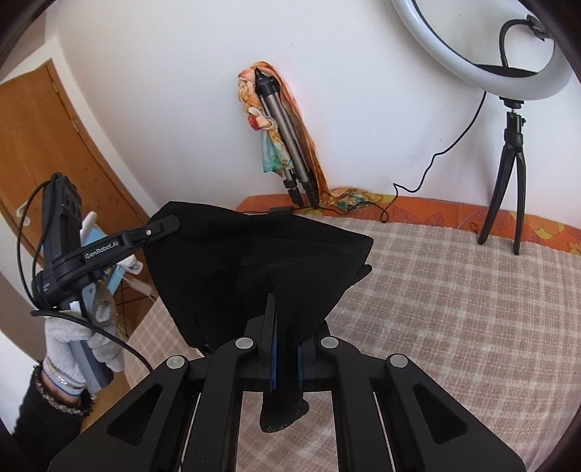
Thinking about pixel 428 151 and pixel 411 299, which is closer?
pixel 411 299

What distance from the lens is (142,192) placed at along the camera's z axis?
141.0 cm

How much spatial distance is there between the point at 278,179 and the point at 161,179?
32.30 inches

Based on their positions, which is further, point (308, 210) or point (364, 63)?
point (308, 210)

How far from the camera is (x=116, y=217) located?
1225 mm

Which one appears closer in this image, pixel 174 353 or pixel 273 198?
pixel 174 353

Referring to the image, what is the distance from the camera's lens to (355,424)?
0.135 ft

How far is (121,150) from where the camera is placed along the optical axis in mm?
1079

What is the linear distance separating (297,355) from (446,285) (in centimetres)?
27.1

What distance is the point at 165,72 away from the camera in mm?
432

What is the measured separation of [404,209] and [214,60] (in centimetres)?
51.2

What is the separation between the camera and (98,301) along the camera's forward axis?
14.9cm

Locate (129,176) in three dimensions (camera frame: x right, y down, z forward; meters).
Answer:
(-1.161, -0.473, 1.297)

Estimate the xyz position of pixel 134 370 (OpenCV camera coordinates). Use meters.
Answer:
(-0.354, 0.302, 0.364)

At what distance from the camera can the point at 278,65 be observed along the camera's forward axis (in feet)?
1.040

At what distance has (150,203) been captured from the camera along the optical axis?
1471mm

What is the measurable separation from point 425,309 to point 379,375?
23.4 cm

